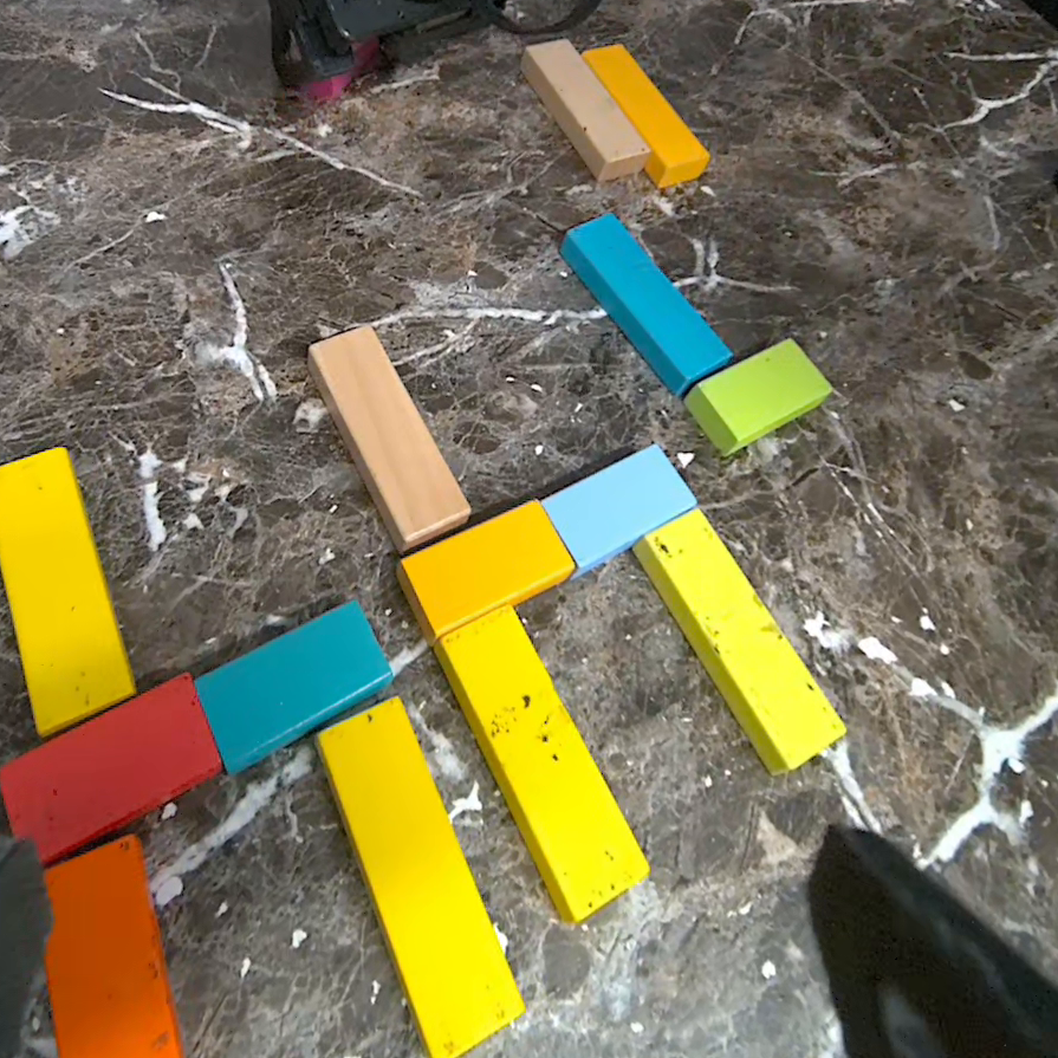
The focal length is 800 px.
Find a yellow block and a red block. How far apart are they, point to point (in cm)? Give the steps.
Yellow block: pixel (440, 930), depth ~ 23.4 cm
Red block: pixel (132, 758), depth ~ 24.3 cm
Offset in the image plane ~ 10.3 cm
Depth offset = 24.3 - 23.4 = 0.9 cm
Total distance = sqrt(offset in the image plane**2 + depth offset**2) = sqrt(10.3**2 + 0.9**2) = 10.3 cm
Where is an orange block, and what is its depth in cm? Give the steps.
Pixel: (109, 965)
Edges: (52, 1011), (169, 989)
Size in the image = sqrt((169 - 52)**2 + (1011 - 989)**2) = 119 px
Actual size ~ 3.1 cm
Depth = focal length * actual size / size in the image = 800 * 3.1 / 119 = 20.8 cm
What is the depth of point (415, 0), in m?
0.350
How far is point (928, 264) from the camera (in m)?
0.429
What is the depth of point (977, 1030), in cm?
6.8
